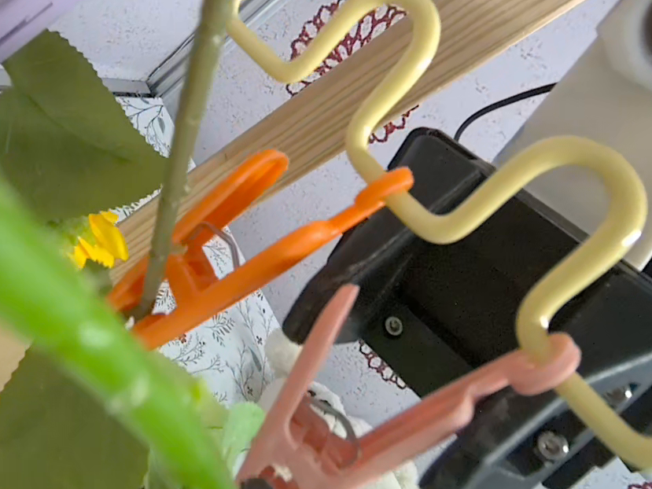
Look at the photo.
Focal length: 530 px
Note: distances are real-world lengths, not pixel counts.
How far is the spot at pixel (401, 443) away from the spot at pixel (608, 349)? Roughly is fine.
My estimate is 6cm.
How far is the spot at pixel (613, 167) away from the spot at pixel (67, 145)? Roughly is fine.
My estimate is 17cm.
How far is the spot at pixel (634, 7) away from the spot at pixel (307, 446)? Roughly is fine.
My estimate is 12cm.
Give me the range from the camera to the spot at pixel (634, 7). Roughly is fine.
Roughly 13cm from the viewpoint.
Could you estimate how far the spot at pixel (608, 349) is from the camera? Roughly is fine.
It's 14cm away.
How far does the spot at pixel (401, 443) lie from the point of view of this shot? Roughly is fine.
Maybe 11cm.
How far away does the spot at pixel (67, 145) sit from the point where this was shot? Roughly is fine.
About 19cm.
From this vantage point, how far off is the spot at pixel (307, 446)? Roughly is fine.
The depth is 11cm.
